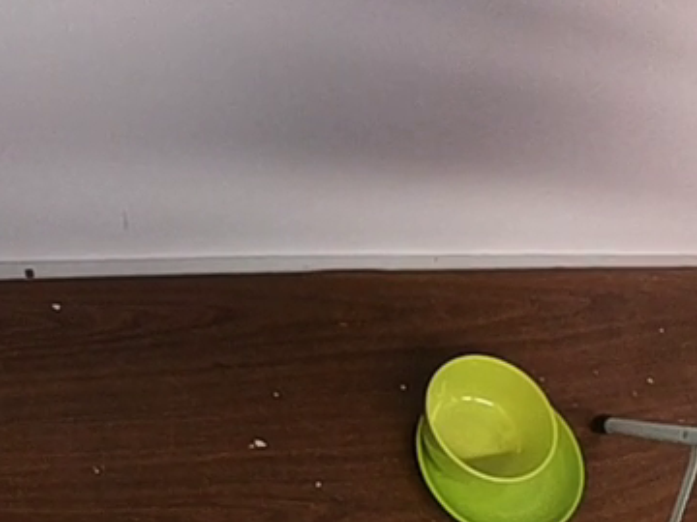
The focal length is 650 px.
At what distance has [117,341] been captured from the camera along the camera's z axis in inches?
20.48

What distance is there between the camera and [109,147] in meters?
0.507

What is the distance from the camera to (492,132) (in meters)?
0.592

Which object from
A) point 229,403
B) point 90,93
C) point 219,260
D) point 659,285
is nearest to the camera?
point 90,93

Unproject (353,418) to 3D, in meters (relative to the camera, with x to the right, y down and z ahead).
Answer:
(0.003, 0.129, 0.523)

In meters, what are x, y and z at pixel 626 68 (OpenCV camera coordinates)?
(0.261, -0.186, 0.564)

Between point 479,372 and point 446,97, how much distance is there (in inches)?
9.32

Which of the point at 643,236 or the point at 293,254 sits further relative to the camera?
the point at 643,236

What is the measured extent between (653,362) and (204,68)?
1.769 feet

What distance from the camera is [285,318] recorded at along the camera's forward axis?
58.1cm

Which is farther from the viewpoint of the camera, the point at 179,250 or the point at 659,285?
the point at 659,285

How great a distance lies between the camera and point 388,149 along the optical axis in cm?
58.0

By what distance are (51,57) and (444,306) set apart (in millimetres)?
421

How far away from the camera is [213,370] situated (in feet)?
1.720

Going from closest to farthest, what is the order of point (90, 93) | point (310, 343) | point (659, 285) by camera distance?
point (90, 93), point (310, 343), point (659, 285)

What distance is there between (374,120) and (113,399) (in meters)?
0.316

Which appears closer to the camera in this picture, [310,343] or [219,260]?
[310,343]

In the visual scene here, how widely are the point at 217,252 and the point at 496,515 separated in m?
0.351

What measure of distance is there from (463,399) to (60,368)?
0.333m

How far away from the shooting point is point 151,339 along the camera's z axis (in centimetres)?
53.0

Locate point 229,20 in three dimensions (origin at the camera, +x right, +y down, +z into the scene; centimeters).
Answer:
(-8.8, -17.6, 45.2)

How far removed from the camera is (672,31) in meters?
0.540

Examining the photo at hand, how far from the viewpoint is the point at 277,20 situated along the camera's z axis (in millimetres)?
461
